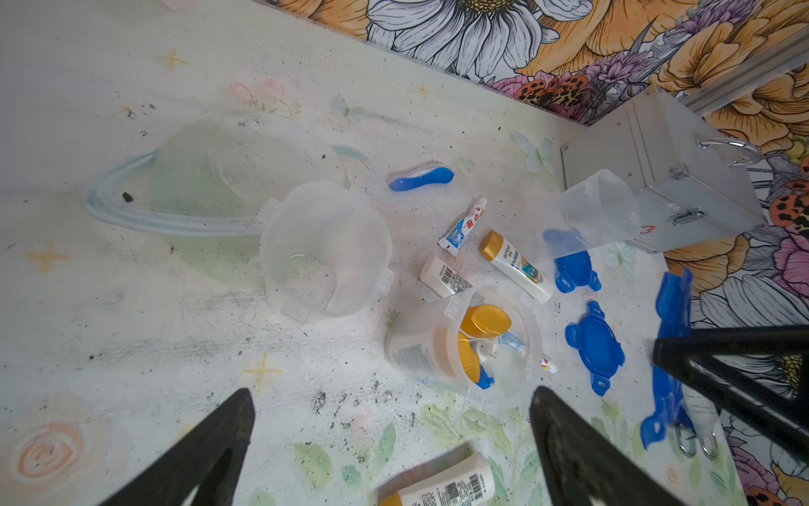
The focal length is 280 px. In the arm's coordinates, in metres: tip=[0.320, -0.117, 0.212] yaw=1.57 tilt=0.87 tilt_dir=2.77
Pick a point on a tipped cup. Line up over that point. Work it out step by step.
Tipped cup: at (586, 213)
Going straight down, the gripper lands at: (313, 368)
Error right in the image ≈ 0.277 m
Error up in the image ≈ 0.152 m
Image right, in the arm's axes = (cos(yaw), sin(yaw)) = (cos(1.57), sin(1.57)) = (0.001, 1.000)
Image up, in the arm's axes = (-sin(yaw), cos(yaw)) = (-1.000, 0.001)
Move = error right × image right + error up × image up = 0.277 × (0.001, 1.000) + 0.152 × (-1.000, 0.001) = (-0.152, 0.277) m
New position = tip + move = (0.320, -0.117) + (-0.152, 0.277) = (0.168, 0.160) m
Distance to move = √((-0.152)² + 0.277²) = 0.316 m
Lined up to begin with (within 0.02 m)? 0.316 ≥ 0.02, so no
